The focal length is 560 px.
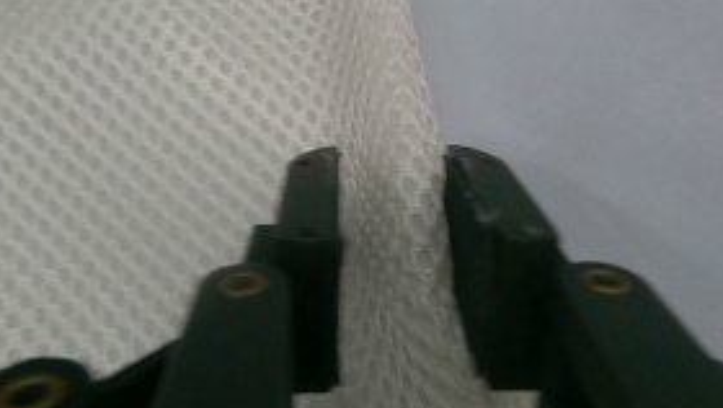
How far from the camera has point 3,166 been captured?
0.388ft

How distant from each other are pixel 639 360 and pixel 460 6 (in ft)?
0.323

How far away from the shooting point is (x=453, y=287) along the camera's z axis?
90 millimetres

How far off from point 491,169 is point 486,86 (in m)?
0.041

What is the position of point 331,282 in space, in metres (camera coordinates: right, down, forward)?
(-0.004, 0.010, 0.075)

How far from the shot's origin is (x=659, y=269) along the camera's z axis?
0.348 feet

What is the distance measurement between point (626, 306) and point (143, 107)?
10.0cm

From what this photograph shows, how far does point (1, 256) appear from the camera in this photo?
0.111 metres

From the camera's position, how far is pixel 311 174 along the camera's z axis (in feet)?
0.300

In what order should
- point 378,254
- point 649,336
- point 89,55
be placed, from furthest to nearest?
point 89,55 → point 378,254 → point 649,336

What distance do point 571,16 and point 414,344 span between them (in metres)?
0.086

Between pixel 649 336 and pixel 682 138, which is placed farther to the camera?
pixel 682 138

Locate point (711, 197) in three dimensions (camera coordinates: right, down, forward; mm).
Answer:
(68, -1, 109)

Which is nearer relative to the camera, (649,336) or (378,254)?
(649,336)

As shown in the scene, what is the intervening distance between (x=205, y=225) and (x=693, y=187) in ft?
0.315

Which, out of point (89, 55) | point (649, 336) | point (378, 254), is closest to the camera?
point (649, 336)

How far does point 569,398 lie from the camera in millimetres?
68

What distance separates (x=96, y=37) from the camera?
0.127 meters

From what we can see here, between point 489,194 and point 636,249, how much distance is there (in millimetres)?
44

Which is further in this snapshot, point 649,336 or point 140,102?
point 140,102

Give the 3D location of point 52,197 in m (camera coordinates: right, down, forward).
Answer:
(-0.063, -0.001, 0.115)

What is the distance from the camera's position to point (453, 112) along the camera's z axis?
0.120m

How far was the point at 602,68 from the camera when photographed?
0.401 feet
